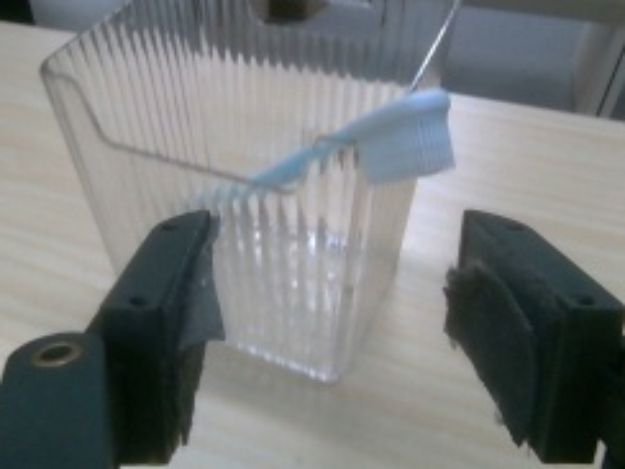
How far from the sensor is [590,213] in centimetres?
28.7

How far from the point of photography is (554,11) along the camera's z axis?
130.7 centimetres

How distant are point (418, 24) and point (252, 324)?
0.411 ft

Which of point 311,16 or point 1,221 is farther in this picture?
point 1,221

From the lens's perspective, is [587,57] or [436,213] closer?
[436,213]

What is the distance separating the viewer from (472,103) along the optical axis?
370mm

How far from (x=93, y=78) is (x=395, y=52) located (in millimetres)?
111

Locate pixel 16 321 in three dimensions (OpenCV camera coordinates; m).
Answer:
(-0.121, 0.036, 0.223)

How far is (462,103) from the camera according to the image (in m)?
0.37

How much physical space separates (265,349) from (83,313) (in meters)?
0.08

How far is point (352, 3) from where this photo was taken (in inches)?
8.06

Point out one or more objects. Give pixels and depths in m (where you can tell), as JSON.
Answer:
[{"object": "clear ribbed bin", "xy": [257, 165]}, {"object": "blue toothbrush", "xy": [398, 131], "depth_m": 0.115}]

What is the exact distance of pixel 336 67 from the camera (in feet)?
0.73

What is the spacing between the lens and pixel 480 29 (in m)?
2.11

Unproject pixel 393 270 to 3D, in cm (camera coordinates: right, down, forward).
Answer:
(3.4, 1.5, 23.7)

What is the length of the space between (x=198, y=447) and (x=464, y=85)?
5.795ft

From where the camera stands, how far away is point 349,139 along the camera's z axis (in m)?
0.13

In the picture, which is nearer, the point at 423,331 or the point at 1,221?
the point at 423,331
